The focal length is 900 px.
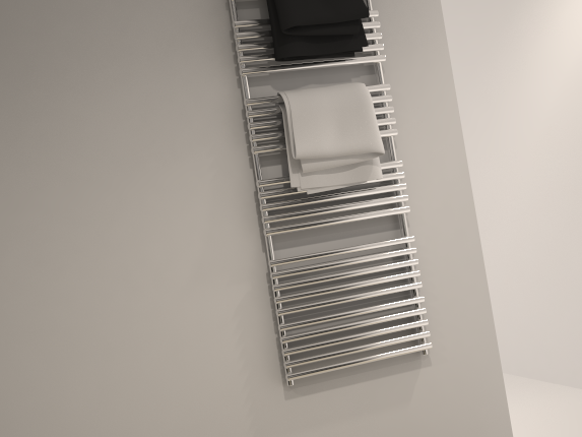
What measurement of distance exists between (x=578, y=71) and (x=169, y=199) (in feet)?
8.14

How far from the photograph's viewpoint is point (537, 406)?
14.4 feet

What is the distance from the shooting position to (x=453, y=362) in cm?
283

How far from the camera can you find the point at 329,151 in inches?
101

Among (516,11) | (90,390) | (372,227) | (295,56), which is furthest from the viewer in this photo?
(516,11)

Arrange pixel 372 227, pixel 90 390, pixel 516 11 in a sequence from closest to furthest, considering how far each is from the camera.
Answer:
1. pixel 90 390
2. pixel 372 227
3. pixel 516 11

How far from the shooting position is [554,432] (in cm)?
395

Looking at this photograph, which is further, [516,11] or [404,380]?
[516,11]

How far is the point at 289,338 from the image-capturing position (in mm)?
2574

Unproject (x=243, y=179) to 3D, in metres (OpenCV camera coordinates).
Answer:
(-0.14, -0.11, 2.58)

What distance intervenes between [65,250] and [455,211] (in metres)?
1.22

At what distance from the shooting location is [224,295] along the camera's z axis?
8.36 ft

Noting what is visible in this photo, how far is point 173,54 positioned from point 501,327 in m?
3.17

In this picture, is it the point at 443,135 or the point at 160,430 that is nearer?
the point at 160,430

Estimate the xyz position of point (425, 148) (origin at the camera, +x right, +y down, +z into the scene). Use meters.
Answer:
(0.42, -0.22, 2.82)

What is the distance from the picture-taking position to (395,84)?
2.79 metres

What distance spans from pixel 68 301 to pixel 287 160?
2.38 feet

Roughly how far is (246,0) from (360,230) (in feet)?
2.50

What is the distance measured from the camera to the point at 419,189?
2.81 m

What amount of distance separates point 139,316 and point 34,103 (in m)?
0.64

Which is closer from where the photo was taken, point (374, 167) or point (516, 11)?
point (374, 167)

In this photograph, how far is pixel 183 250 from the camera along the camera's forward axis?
8.22 ft

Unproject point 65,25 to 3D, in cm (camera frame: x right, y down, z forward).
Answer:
(-61, -52, 239)
